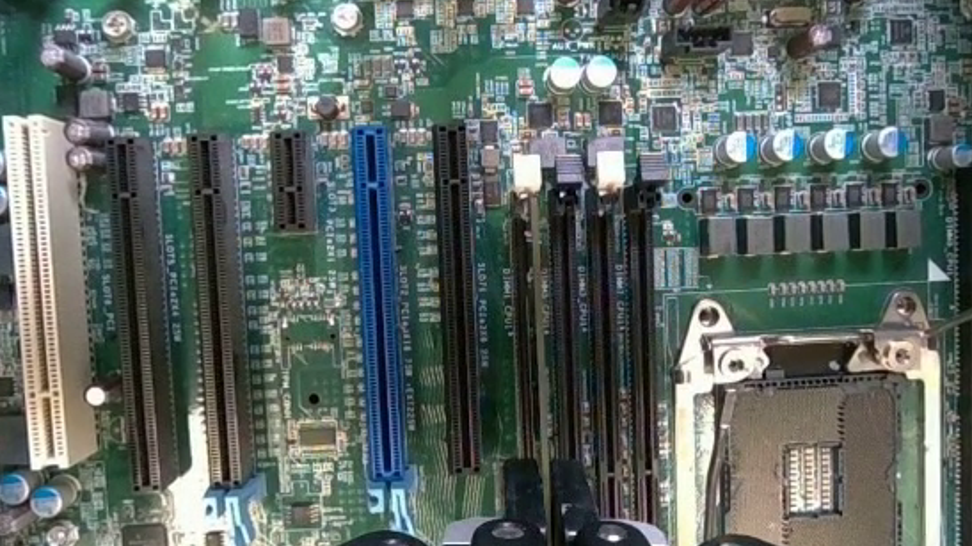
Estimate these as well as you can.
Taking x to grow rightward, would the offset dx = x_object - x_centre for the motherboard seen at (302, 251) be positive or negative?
Negative
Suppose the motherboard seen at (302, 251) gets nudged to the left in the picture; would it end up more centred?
No
